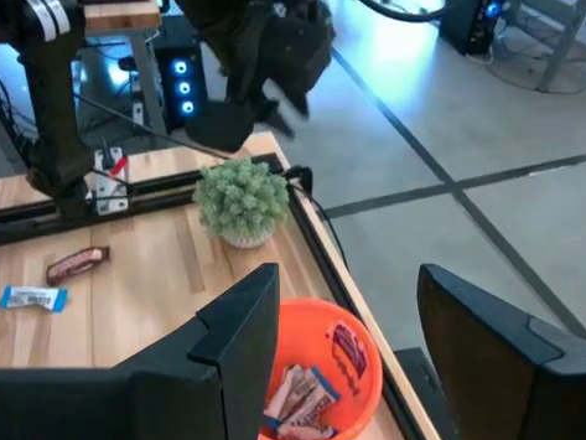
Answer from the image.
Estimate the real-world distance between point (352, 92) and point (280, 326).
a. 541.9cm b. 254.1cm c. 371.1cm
b
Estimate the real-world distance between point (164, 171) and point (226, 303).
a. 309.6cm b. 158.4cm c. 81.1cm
c
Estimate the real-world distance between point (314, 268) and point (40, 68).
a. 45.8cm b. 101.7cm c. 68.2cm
a
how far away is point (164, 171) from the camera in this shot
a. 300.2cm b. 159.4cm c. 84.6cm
c
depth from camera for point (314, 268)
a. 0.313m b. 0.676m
b
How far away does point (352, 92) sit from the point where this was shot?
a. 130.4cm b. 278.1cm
b
